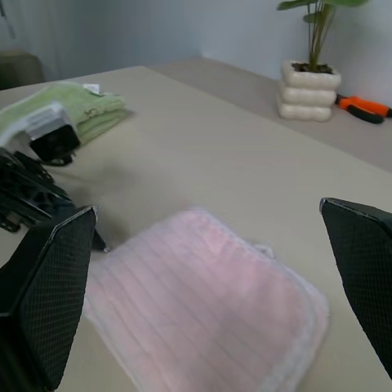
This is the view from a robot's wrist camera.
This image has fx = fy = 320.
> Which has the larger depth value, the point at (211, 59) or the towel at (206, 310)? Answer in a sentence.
When the point at (211, 59) and the towel at (206, 310) are compared by camera distance, the farther is the point at (211, 59).
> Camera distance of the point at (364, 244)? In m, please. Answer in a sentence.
The estimated depth of the point at (364, 244) from the camera is 0.081 meters.
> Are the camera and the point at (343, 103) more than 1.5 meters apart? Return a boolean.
False
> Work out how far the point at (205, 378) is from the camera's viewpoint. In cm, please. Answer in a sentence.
In this image, the depth of the point at (205, 378) is roughly 20.5 centimeters.
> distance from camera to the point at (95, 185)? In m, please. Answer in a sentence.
Along the camera's viewing axis, the point at (95, 185) is 0.366 meters out.
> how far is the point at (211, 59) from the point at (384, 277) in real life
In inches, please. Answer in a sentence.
A string stretched from the point at (384, 277) to the point at (211, 59) would measure 33.7 inches.
